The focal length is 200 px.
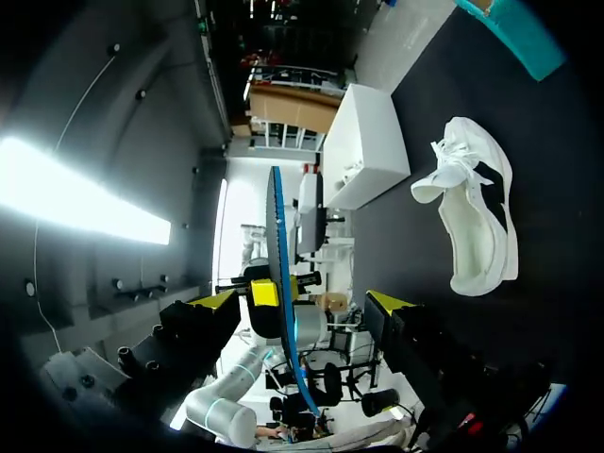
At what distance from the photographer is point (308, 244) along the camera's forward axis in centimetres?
193.1

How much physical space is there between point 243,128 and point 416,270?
5177mm

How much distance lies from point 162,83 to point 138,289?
3.514 m

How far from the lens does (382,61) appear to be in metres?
1.789

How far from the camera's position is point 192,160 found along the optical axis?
420.7 cm

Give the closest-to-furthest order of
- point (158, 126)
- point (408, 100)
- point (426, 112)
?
point (426, 112), point (408, 100), point (158, 126)

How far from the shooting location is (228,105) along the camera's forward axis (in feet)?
13.831

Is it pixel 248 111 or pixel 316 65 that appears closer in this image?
pixel 316 65

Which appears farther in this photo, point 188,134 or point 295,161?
point 295,161

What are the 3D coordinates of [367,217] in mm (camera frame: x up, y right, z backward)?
(19, 233, -705)

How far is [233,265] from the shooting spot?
15.387 feet

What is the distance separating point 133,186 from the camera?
7.213ft

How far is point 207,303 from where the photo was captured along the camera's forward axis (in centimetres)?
8.5

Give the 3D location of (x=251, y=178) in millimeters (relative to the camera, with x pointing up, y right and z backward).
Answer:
(1170, -1386, -5109)

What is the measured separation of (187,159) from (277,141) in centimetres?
251.6

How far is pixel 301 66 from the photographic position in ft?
8.936

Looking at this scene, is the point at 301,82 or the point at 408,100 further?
the point at 301,82

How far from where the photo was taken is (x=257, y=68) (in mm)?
2581

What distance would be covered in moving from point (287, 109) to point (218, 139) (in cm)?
239.9

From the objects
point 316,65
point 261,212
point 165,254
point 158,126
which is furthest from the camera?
point 261,212

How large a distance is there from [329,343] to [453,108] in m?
2.065

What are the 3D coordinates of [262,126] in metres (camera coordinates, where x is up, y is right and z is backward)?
(2.372, -1.010, -4.476)

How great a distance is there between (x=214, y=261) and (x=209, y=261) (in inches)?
6.10
